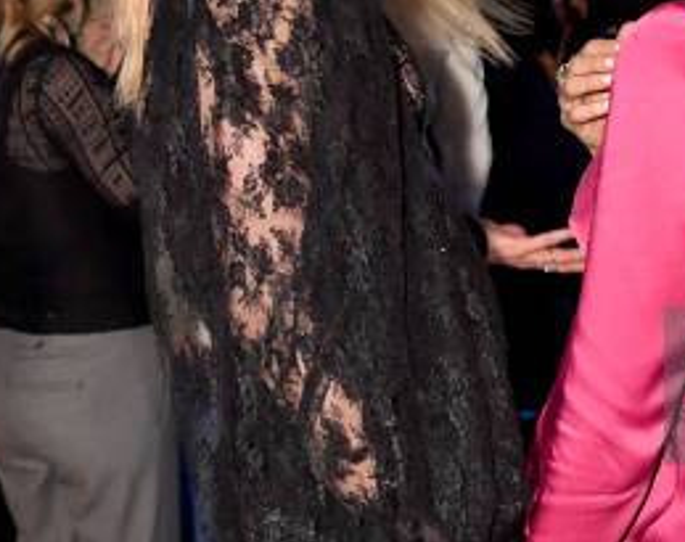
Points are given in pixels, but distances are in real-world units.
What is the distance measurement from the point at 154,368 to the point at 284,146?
1492 mm

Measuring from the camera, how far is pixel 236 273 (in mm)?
1477

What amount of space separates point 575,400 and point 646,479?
11 cm

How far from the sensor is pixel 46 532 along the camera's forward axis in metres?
3.02

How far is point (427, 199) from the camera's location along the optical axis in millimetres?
1541

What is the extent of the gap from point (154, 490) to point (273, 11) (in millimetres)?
1620

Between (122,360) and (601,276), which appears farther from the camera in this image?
(122,360)

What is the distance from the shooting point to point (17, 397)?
2867 millimetres

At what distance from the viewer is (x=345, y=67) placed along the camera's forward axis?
1.46 m

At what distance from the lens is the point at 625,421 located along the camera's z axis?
1.52m

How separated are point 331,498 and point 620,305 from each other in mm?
318

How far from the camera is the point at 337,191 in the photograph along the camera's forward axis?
1.45 m

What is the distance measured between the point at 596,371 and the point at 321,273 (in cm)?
28

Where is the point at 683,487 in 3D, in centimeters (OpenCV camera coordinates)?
(35, 22, 164)

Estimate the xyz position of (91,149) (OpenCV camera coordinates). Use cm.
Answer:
(-41, -20, 271)

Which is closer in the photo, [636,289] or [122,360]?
[636,289]

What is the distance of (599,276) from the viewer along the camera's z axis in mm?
1496

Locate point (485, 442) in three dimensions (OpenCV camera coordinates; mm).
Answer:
(135, 162, 1528)

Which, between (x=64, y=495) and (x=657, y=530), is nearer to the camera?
(x=657, y=530)

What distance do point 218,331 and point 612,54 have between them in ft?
2.05

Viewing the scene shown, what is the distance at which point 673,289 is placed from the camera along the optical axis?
1484mm
